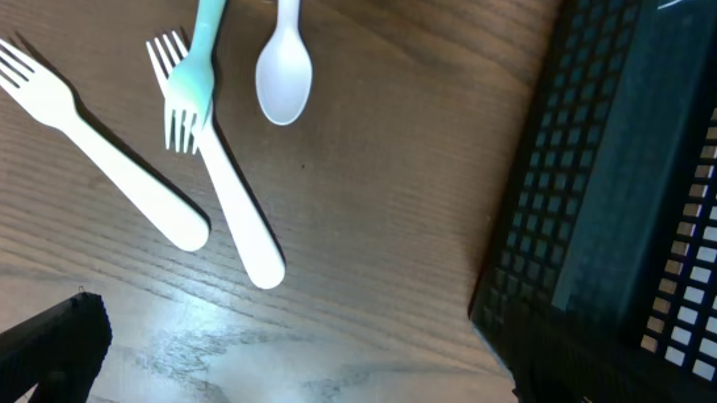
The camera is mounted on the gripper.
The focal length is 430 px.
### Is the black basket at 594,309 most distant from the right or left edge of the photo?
left

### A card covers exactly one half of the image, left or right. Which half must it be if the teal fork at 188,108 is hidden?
left

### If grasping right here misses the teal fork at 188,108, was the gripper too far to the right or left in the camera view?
right

